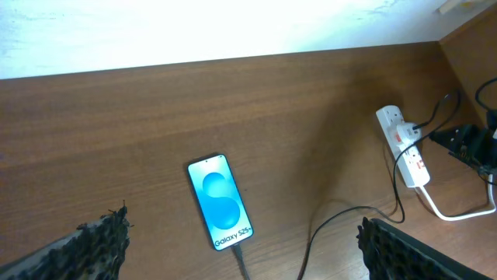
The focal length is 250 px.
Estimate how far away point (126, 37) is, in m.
0.410
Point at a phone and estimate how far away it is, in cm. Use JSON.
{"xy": [230, 229], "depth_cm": 44.0}
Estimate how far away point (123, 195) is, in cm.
41.2
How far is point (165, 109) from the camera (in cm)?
48.0
